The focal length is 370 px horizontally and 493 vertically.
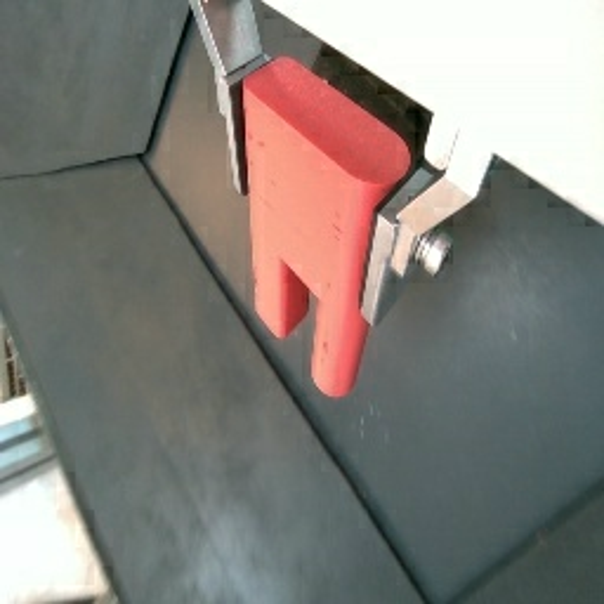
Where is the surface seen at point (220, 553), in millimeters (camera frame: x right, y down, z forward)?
(-67, 169, 328)

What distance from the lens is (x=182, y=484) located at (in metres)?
0.347

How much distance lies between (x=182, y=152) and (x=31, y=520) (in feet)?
1.154

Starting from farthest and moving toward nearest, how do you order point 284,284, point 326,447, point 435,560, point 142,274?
point 142,274, point 326,447, point 435,560, point 284,284

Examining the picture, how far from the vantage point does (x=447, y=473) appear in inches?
11.90

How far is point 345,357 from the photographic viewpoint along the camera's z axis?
0.519 ft

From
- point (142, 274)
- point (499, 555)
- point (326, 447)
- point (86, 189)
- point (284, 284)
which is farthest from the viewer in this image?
point (86, 189)

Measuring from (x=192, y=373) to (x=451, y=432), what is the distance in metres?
0.250

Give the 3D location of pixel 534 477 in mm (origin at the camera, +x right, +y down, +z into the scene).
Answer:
(176, 97, 267)

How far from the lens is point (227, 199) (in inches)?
16.07

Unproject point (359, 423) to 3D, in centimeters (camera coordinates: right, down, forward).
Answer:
(6.0, 8.5, 34.3)

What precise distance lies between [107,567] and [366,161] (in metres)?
0.363

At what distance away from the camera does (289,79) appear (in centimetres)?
12.8

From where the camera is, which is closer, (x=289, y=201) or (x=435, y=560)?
(x=289, y=201)

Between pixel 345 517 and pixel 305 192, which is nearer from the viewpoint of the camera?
pixel 305 192

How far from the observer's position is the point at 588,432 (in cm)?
24.8

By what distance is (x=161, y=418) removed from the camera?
36.8 cm

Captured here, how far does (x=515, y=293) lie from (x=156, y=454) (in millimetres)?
329

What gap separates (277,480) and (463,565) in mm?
167

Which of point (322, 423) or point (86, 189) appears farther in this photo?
point (86, 189)

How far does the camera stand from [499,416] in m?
0.277

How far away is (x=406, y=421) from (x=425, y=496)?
5.1 centimetres

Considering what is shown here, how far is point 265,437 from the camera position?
35.9 cm
